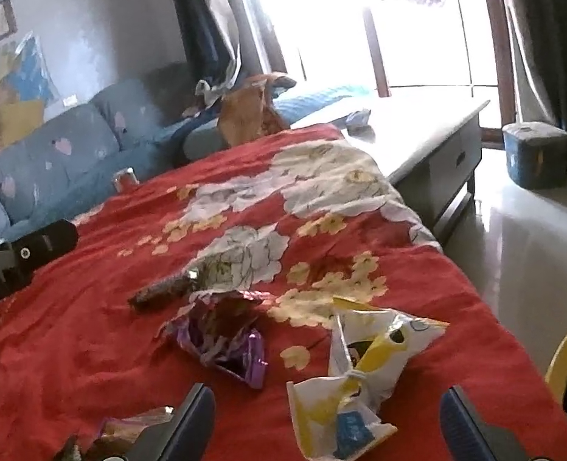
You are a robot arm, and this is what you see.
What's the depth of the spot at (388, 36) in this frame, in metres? The spot at (388, 36) sits about 2.11 meters away.
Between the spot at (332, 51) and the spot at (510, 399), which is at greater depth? The more distant is the spot at (332, 51).
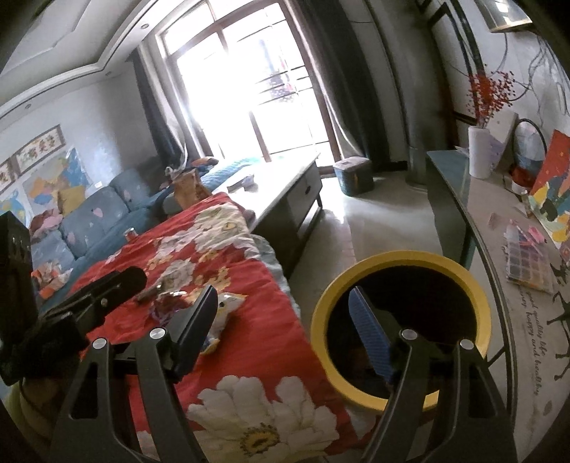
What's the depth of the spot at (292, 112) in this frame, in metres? The spot at (292, 112) sits about 2.08 meters away.
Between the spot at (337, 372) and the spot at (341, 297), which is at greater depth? The more distant is the spot at (341, 297).
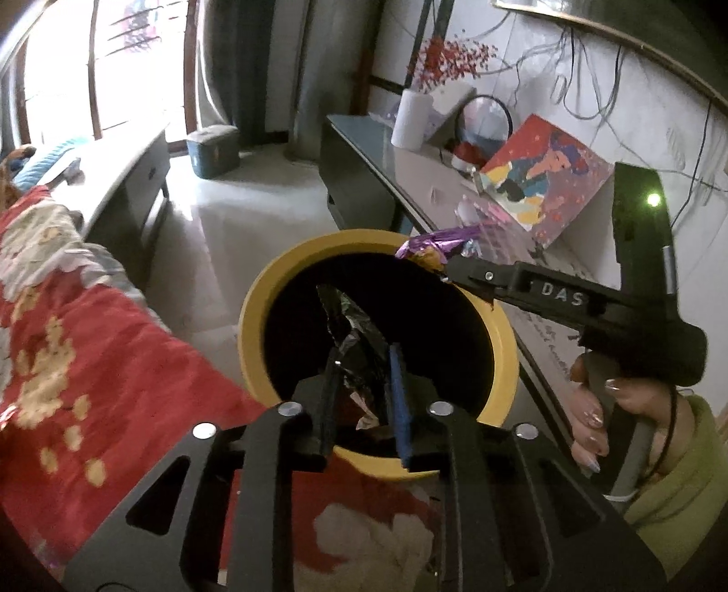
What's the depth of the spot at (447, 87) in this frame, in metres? The spot at (447, 87) sits about 0.80 meters away.
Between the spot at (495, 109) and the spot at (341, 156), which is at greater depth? The more distant is the spot at (341, 156).
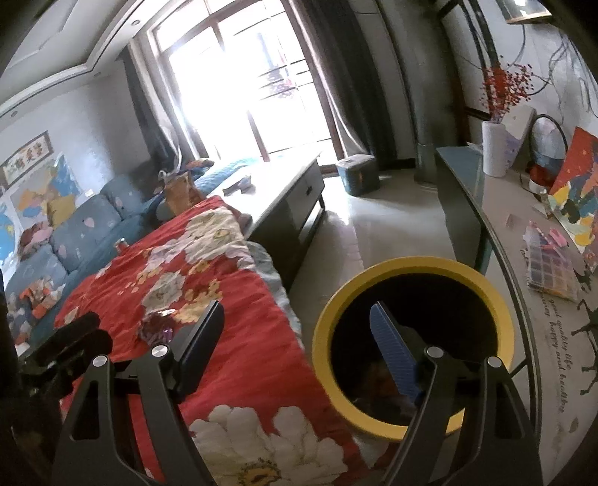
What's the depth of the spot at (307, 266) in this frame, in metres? The spot at (307, 266) sits about 1.22 meters away.
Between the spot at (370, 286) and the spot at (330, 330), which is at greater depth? The more distant is the spot at (370, 286).
